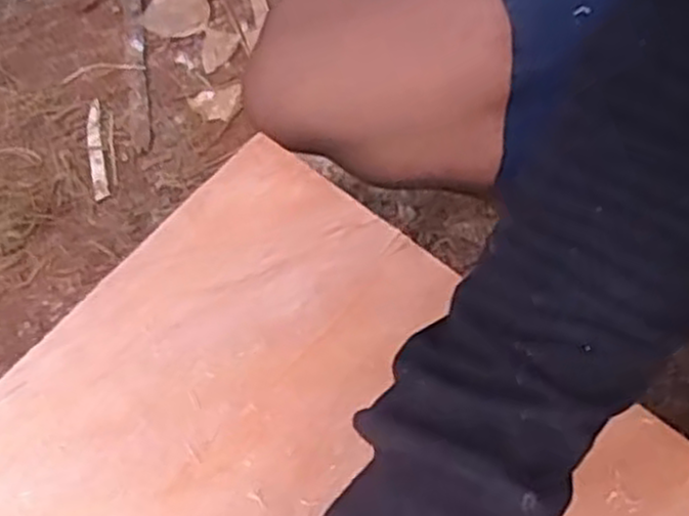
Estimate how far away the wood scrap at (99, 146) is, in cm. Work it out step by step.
Edges: (90, 104), (104, 201)
Real size ≈ 9.6 cm
Size in pixels = √((104 − 90)² + (201 − 104)²) = 98 px
Focal length ≈ 790 px
Depth = focal length × real size ÷ size in pixels = 790 × 9.6 ÷ 98 = 77.4 cm
